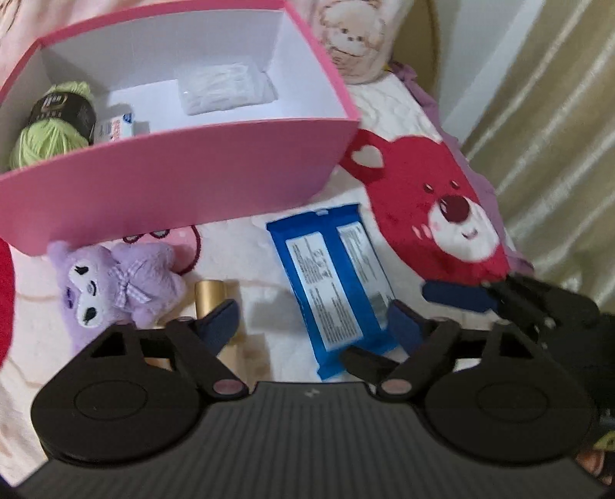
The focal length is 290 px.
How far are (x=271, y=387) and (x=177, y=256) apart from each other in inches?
6.90

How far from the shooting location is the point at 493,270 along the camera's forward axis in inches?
10.81

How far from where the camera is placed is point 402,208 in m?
0.278

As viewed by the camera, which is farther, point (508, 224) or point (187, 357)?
point (508, 224)

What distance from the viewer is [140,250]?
171mm

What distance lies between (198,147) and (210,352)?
0.110 metres

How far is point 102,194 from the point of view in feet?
0.459

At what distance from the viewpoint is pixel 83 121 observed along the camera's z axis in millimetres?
176

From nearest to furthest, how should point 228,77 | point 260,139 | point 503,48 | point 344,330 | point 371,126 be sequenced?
1. point 260,139
2. point 344,330
3. point 228,77
4. point 371,126
5. point 503,48

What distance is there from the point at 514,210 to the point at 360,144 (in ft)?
1.624

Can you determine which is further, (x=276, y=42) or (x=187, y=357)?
(x=276, y=42)

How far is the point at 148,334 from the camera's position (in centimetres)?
8.0

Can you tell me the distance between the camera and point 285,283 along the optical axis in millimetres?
219

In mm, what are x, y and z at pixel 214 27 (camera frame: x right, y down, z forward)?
(-103, -225, 233)

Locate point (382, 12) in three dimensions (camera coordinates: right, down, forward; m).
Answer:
(0.094, -0.295, 0.281)

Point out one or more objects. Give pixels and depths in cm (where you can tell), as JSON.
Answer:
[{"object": "clear packet", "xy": [223, 88]}, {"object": "gold-capped bottle", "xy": [209, 293], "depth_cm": 18.3}, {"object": "purple plush", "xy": [115, 284], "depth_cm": 15.4}, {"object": "blue wipes pack", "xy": [330, 284], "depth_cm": 21.5}, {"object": "curtain", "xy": [557, 134]}, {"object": "pink box", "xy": [173, 184], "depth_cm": 16.1}]

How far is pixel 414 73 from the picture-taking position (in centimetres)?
39.9

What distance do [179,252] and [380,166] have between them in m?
0.217
